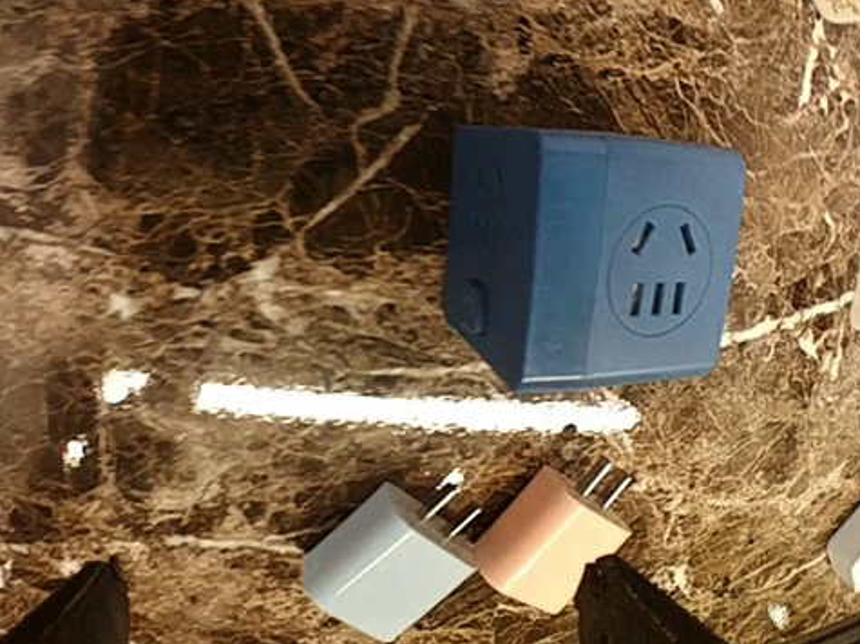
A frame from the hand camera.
- Suppose the white power strip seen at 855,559 were placed in the dark blue socket cube seen at 592,250's spot. Would it appear larger in the camera image than it does now?
(A) no
(B) yes
- B
- When the white power strip and the dark blue socket cube seen at 592,250 are slid together sideways, which edge of the dark blue socket cube seen at 592,250 makes contact, left or right?
(A) right
(B) left
- A
- If a caption for this image read 'the white power strip is on the right, the dark blue socket cube seen at 592,250 is on the left', would the caption contain an error?
(A) no
(B) yes
- A
- Suppose you skip the white power strip except when it is nearer the camera than the dark blue socket cube seen at 592,250. Do you skip the white power strip?
(A) no
(B) yes
- B
